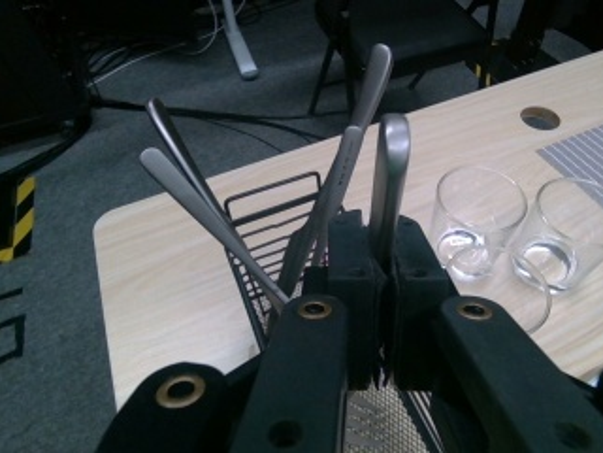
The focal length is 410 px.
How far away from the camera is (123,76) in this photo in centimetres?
181.0

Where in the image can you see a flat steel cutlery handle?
[391, 165]

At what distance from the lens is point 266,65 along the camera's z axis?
1786mm

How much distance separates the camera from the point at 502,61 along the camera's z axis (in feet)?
5.335

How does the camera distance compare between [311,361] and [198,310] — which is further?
[198,310]

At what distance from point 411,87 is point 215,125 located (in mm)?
777

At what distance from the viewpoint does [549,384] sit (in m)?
0.052

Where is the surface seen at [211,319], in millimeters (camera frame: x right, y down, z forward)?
(-79, 84, 375)

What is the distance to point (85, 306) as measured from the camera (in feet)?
3.685

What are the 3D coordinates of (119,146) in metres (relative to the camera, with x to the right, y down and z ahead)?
(-0.650, -0.289, 1.522)

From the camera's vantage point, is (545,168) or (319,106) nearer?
(545,168)

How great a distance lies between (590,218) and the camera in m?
0.340

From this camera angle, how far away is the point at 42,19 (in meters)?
1.674

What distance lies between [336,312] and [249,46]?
2.021m

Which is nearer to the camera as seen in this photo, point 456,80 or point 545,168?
point 545,168

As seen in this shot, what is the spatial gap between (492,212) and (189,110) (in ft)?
4.759

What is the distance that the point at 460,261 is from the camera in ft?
0.996

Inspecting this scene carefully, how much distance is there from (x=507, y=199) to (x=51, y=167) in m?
1.547
